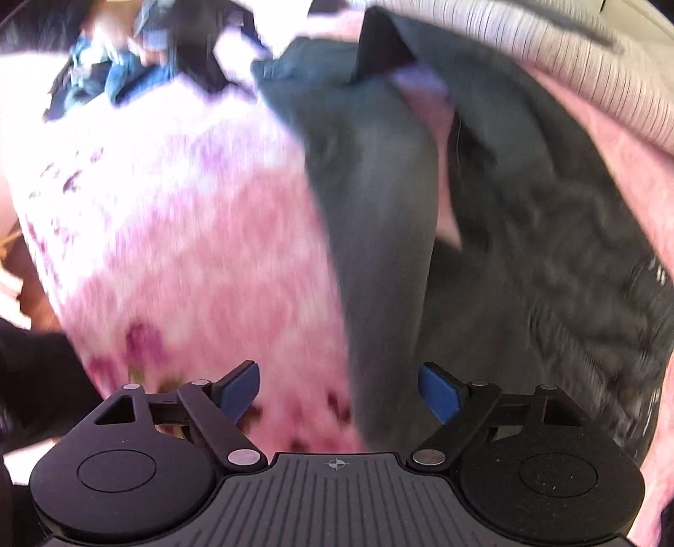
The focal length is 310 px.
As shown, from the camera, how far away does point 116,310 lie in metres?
0.275

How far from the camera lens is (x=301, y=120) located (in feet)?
1.130

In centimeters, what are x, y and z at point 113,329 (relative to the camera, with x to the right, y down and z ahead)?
(-22.3, 4.0, 26.8)

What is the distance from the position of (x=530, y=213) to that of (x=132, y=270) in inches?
16.07

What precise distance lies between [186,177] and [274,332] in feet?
0.712

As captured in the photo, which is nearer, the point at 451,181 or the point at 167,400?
the point at 167,400

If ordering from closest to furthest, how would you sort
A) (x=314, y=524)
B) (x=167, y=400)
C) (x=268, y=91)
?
1. (x=314, y=524)
2. (x=167, y=400)
3. (x=268, y=91)

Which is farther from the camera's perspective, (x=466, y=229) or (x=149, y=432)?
(x=466, y=229)

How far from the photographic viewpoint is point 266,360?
250 mm

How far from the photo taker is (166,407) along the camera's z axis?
0.260ft

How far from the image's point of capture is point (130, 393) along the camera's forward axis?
78mm

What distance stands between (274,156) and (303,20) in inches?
18.20

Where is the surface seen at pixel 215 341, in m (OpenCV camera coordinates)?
(-0.100, 0.044, 0.259)

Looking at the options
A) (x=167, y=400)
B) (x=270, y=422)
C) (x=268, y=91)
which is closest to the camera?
(x=167, y=400)

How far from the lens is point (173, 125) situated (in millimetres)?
372

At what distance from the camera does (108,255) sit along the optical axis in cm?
29.6

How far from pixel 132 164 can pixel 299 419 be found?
0.380 m

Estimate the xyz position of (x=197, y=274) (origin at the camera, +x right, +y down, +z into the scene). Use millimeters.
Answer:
(-127, -16, 282)

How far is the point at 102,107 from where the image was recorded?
16.43 inches

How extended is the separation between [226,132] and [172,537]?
0.422 metres

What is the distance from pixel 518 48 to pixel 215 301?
71.7 cm

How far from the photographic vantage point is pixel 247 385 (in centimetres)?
11.3

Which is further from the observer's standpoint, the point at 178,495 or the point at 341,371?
the point at 341,371
